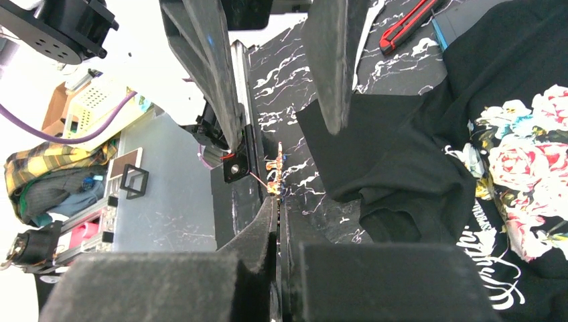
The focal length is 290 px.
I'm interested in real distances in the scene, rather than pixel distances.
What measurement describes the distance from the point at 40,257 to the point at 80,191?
22.4 centimetres

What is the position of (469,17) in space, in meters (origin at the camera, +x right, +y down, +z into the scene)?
(0.277, -0.218, 0.429)

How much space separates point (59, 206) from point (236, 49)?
2.660 feet

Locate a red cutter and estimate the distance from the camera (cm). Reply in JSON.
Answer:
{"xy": [402, 30], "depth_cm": 51.7}

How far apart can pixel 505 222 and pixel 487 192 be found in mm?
47

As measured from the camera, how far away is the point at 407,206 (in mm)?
400

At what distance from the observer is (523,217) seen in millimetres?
313

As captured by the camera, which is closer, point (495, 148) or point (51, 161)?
point (495, 148)

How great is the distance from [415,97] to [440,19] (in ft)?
0.41

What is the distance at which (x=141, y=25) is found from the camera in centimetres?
40.7

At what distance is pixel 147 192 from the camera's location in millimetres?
795

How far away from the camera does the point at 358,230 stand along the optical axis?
45.0cm

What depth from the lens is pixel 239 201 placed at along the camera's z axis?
60.5 centimetres

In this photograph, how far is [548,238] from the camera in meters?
0.29

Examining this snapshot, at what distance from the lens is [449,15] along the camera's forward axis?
44.9cm

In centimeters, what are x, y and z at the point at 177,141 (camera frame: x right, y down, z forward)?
(-29.6, -6.3, 80.4)

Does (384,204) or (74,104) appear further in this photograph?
(74,104)

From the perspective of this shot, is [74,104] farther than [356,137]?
Yes
